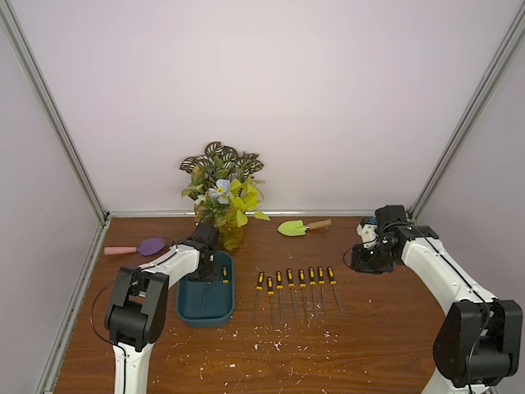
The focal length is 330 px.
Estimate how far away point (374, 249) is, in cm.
79.4
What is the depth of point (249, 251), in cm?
113.7
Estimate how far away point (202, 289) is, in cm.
102.1
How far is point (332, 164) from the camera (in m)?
1.10
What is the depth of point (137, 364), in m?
0.60
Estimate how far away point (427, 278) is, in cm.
59.0
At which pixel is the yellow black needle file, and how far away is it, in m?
(262, 275), 1.051 m
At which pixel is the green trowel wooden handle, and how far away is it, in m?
(296, 227), 1.190 m
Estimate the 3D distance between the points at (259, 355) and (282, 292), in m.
0.21
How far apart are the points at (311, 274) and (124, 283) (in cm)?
63.5
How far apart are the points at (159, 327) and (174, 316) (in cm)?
30.9
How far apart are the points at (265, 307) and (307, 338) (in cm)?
15.1
